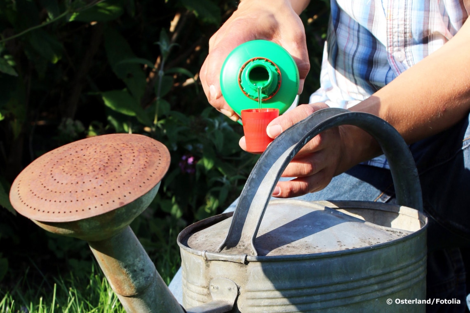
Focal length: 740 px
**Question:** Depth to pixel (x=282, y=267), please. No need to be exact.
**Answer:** 68 centimeters

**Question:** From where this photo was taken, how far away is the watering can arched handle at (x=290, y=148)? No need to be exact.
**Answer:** 70 centimeters

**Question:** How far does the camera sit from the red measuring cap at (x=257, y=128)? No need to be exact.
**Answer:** 78 centimeters

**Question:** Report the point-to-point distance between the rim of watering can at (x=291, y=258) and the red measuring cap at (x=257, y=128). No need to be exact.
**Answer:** 16 centimeters

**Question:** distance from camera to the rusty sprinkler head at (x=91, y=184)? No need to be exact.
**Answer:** 59 centimeters

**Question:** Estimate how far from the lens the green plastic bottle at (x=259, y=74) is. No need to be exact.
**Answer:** 82 centimeters

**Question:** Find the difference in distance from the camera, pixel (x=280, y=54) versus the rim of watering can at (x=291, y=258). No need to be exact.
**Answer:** 15 centimeters

